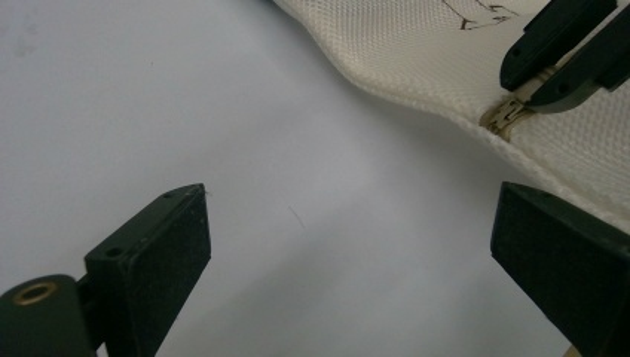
[request] Distance of the spot at pixel (247, 173) from the lens in m? Format: JSON
[reply] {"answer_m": 0.181}
[request] depth of the spot at pixel (26, 55) relative to the spot at pixel (566, 109), how much more
I need it in m. Format: JSON
[reply] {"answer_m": 0.113}
[request] closest to cam between the spot at pixel (134, 241) and the spot at pixel (6, 229)? Format: JSON
[reply] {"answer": "spot at pixel (134, 241)"}
[request] how far away is the spot at pixel (247, 173) from the spot at pixel (6, 229)
I need it in m. Format: JSON
[reply] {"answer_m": 0.123}
